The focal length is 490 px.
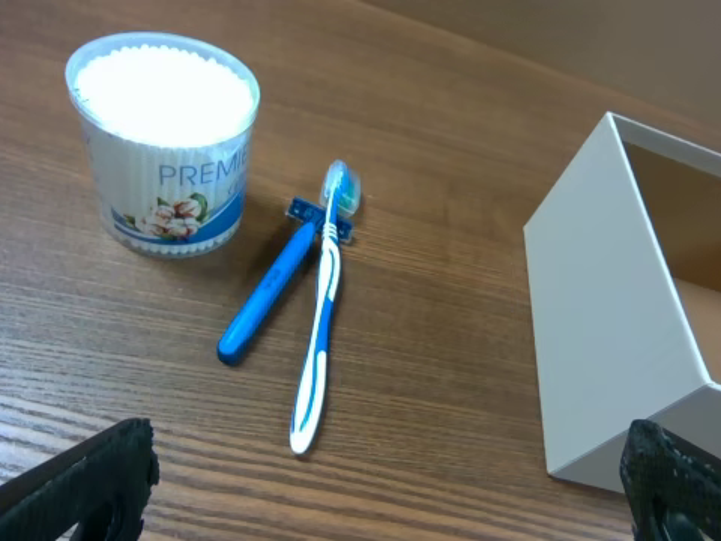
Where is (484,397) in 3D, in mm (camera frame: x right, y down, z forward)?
(67, 68, 258)

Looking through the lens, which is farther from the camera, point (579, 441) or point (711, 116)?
point (711, 116)

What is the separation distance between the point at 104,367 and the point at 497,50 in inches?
20.79

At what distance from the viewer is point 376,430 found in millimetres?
232

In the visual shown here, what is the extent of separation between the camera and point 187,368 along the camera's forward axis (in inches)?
9.00

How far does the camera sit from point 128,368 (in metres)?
0.222

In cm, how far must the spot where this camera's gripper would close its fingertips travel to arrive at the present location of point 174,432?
14.6

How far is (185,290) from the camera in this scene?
0.254m

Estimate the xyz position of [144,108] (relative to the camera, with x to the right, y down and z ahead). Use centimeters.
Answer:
(-9.3, -7.0, 21.7)

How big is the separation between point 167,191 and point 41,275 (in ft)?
0.247

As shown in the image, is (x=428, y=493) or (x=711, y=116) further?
(x=711, y=116)

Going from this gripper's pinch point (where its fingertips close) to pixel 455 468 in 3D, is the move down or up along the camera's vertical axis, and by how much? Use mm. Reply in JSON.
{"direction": "down", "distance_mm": 60}

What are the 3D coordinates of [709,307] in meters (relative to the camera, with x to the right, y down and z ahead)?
(0.269, 0.028, 0.356)

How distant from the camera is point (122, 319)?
236mm

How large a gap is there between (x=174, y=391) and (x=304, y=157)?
0.617 feet

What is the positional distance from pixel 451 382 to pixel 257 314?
10.7 centimetres

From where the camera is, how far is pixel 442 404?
0.249m

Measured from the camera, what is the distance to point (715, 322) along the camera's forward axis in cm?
34.6

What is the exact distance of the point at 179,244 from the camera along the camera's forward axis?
0.847 feet

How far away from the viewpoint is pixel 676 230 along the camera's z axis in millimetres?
336

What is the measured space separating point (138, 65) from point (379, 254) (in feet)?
0.525

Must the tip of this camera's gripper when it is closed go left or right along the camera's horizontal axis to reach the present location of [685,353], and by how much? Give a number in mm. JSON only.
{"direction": "right", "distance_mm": 115}

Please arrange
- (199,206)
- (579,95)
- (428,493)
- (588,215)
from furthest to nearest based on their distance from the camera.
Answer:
(579,95) → (588,215) → (199,206) → (428,493)

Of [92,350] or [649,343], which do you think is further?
[92,350]

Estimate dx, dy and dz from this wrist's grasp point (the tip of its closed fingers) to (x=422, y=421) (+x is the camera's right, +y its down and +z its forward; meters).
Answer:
(0.026, 0.041, 0.145)

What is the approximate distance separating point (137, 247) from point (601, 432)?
0.794 ft

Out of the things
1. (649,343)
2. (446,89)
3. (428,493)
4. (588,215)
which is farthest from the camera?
(446,89)
